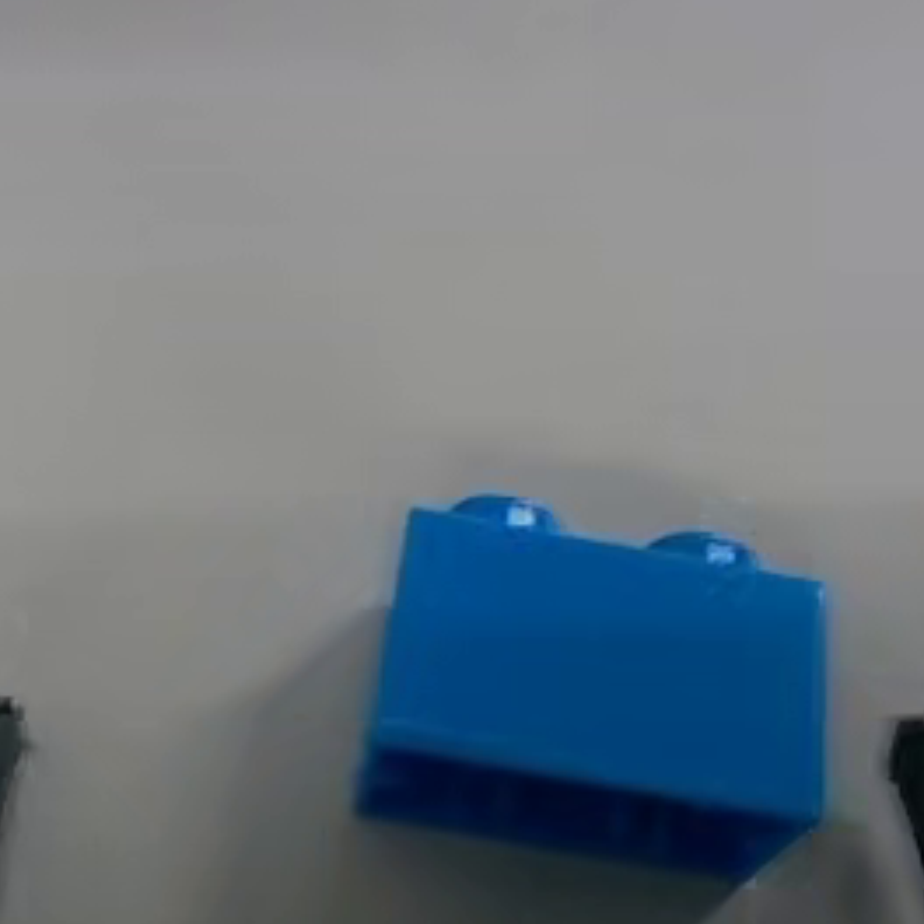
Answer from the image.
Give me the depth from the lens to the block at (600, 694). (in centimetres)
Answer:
About 9.4 cm.
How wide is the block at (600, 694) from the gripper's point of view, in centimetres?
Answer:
About 3.0 cm.
